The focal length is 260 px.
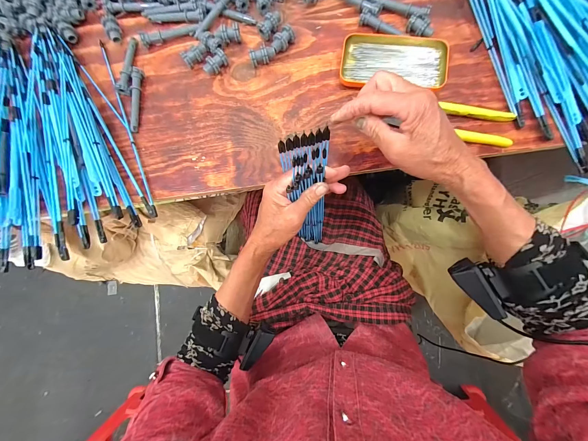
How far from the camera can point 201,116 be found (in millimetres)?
395

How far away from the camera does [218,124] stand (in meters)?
0.390

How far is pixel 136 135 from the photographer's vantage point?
1.311ft

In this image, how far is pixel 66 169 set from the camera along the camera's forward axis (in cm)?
37.5

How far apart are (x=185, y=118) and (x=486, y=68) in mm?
446

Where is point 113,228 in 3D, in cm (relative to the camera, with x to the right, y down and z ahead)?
(-49.6, 2.3, 70.9)

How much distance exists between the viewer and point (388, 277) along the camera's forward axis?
1.706 feet

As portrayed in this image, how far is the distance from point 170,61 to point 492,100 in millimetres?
489

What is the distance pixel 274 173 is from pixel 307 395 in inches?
10.79

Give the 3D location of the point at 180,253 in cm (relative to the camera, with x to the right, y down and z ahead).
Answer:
(-36.0, 10.4, 82.3)

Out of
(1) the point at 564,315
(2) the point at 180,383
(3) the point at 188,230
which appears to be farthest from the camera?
(3) the point at 188,230

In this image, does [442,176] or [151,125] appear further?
[151,125]

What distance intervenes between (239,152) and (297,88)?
13.2 centimetres

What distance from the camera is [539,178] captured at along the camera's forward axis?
2.899 ft

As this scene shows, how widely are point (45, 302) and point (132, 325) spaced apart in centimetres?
42.1

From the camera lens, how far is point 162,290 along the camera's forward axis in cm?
116.4

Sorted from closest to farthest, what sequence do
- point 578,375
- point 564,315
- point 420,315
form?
point 578,375
point 564,315
point 420,315

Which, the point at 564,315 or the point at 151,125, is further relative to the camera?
the point at 151,125

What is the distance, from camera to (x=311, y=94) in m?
0.387

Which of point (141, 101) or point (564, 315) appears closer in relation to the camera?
point (564, 315)

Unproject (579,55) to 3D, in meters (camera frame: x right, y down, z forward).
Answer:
(0.365, -0.211, 0.331)

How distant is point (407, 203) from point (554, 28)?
60.0cm

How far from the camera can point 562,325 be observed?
244mm
